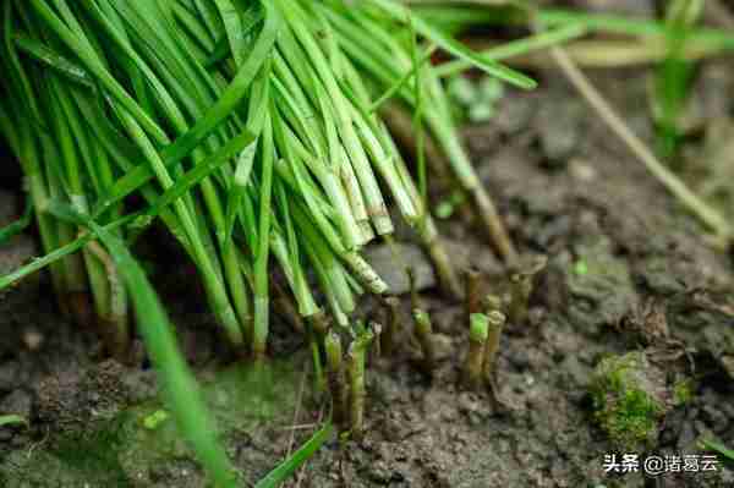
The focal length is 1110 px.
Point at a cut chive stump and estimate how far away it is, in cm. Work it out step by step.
Pixel: (337, 379)
Edge pixels: (332, 332), (341, 427)
Span in the image = √((341 − 332)² + (427 − 332)²) = 95 px
True span ≈ 2.5 cm
Distance from the camera = focal length × true span / span in the image = 1110 × 2.5 / 95 = 29.2 cm
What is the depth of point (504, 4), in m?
0.385
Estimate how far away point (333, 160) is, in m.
0.286
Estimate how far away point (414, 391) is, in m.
0.307
